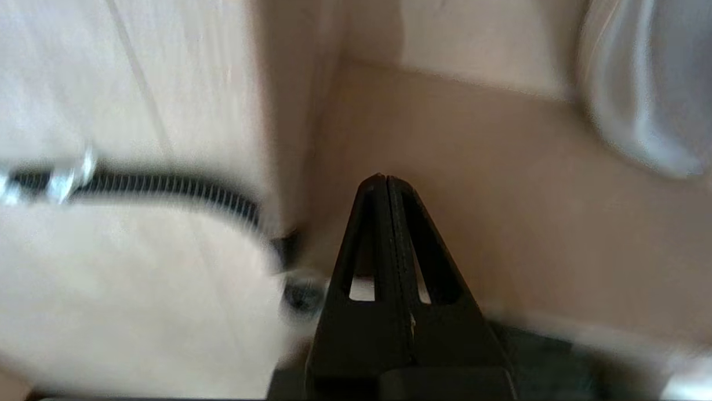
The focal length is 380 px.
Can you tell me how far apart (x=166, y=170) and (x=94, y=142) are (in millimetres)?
48

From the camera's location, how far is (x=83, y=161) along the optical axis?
26.4 centimetres

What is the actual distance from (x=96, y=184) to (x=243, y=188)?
112mm

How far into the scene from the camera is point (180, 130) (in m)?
0.237

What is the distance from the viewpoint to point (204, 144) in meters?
0.244

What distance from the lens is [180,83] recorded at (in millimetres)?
209

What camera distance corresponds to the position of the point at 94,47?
0.195m

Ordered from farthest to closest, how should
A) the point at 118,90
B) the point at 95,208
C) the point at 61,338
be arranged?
the point at 61,338 > the point at 95,208 > the point at 118,90

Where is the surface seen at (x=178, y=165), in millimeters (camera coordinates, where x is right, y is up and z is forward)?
(-124, 25, 260)

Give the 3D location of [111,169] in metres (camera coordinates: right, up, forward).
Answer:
(-0.176, 0.022, 0.266)

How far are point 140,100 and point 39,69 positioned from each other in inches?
2.10

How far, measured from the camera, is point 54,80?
8.38 inches

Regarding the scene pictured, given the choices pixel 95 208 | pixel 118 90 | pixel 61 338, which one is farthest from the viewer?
pixel 61 338

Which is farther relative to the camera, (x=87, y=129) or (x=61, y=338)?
(x=61, y=338)

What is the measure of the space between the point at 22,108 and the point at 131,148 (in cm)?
6.4

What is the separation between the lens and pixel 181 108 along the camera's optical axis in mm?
223

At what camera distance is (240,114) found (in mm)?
224

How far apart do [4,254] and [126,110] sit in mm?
311

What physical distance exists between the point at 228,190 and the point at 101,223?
0.152m

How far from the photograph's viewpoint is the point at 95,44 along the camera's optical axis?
0.193m

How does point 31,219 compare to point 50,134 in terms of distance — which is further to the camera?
point 31,219

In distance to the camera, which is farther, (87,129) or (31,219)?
(31,219)

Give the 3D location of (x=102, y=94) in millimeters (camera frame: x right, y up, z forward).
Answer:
(-150, 62, 219)
